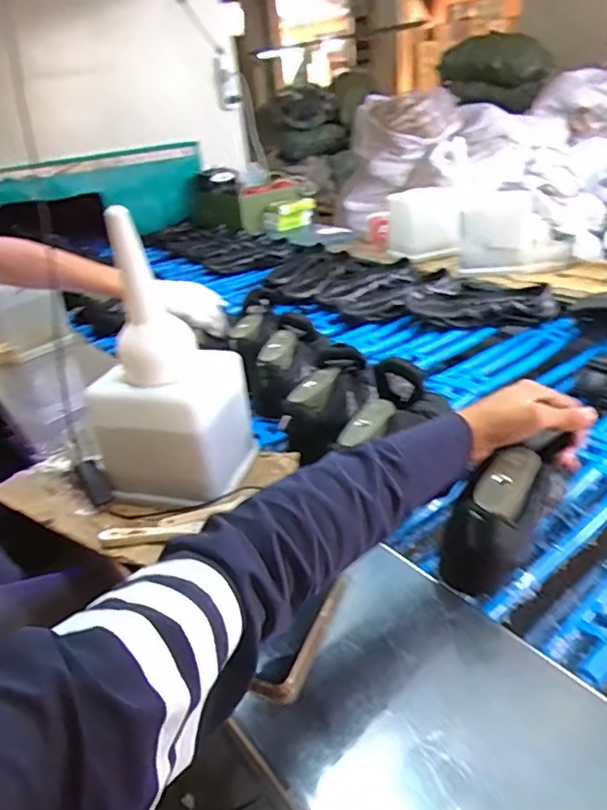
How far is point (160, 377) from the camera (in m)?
0.61
